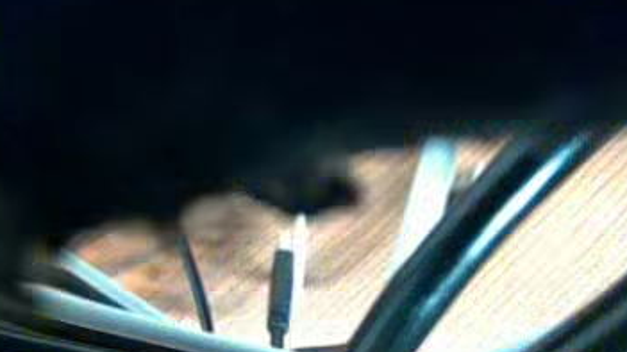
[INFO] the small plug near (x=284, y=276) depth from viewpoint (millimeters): 249
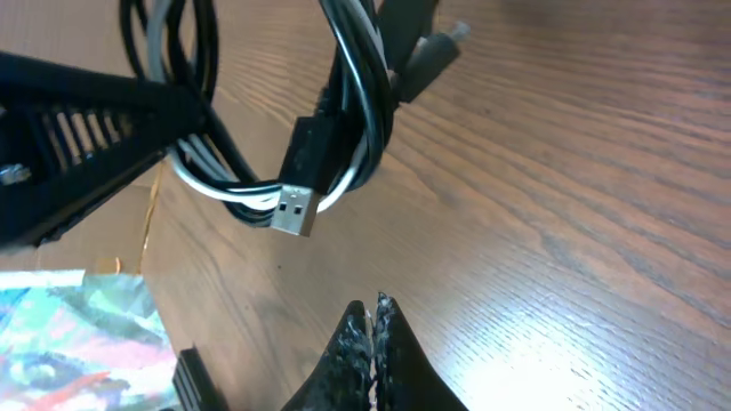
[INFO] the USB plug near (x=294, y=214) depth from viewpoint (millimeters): 102
